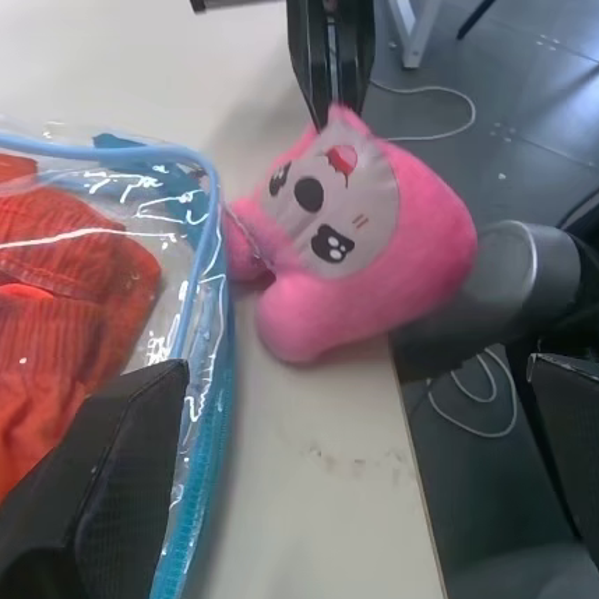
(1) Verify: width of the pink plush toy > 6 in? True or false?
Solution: False
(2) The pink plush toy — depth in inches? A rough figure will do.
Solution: 8
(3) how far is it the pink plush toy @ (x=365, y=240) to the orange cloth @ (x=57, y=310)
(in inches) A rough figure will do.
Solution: 5
